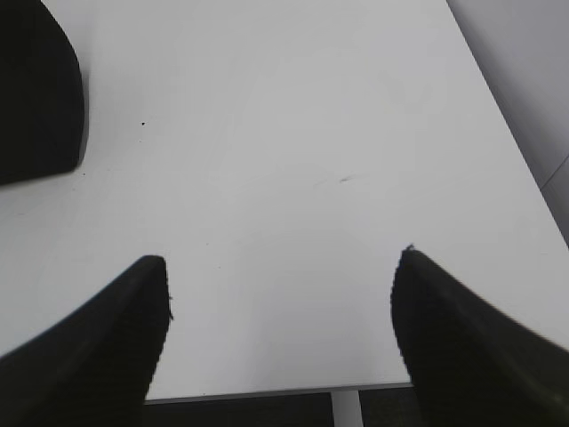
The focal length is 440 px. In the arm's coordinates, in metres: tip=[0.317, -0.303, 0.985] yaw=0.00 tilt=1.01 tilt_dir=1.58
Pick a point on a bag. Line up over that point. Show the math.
Bag: pixel (40, 99)
Going straight down, the gripper lands at: (283, 408)
Offset right in the image ≈ -0.196 m
Offset up in the image ≈ 0.223 m
Image right, in the arm's axes = (cos(yaw), sin(yaw)) = (cos(0.00), sin(0.00)) = (1.000, 0.000)
Image up, in the arm's axes = (-sin(yaw), cos(yaw)) = (0.000, 1.000)
Move = offset right · image right + offset up · image up = -0.196 · (1.000, 0.000) + 0.223 · (0.000, 1.000) = (-0.196, 0.223) m
New position = tip + move = (0.317, -0.303) + (-0.196, 0.223) = (0.121, -0.080) m
Distance to move = √((-0.196)² + 0.223²) = 0.297 m
Lined up before the move (within 0.02 m)? 0.297 ≥ 0.02, so no
